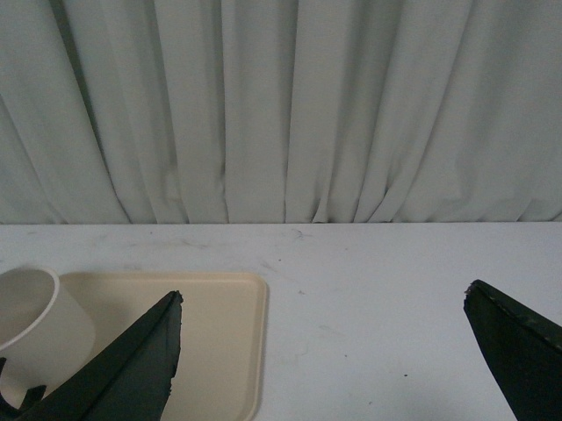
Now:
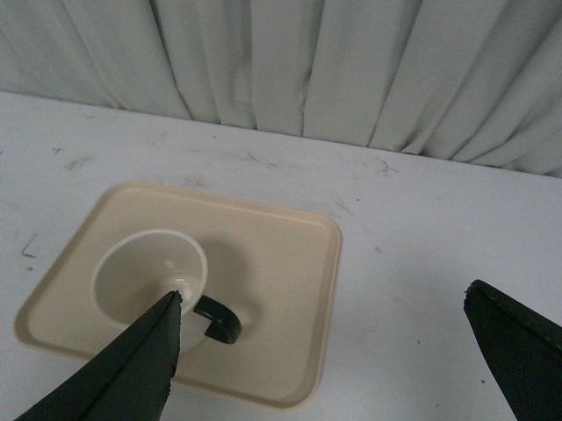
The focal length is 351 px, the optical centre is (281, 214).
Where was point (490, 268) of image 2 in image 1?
[397, 291]
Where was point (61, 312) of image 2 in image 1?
out of view
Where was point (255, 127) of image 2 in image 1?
[187, 221]
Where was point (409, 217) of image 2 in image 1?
[325, 266]
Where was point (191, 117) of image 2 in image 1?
[130, 222]
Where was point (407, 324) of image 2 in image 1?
[334, 344]
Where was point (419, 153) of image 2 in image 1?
[327, 221]
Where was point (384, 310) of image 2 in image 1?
[312, 336]
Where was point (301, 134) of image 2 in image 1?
[227, 221]
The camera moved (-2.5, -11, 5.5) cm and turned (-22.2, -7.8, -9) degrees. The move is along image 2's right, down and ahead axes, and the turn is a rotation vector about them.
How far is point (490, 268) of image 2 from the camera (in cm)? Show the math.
Match in image 1: (397, 291)
Lens distortion: small
With the camera's turn undone = (397, 291) rotated by (22.2, 7.8, 9) degrees = (447, 176)
Disparity in y = 176 - 268 = -92 px
Pixels from centre = 176 - 214 = -38 px
Depth = (focal length · move down - pixels from centre · move ahead) / disparity = (351 · (-11) - (-38) · 5.5) / (-92) = (-3861 - (-209)) / (-92) = -3652 / (-92) = 39.7 cm
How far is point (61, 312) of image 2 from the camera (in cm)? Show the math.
Match in image 1: out of view, so can't triangulate
Estimated depth ≈ 35.1 cm
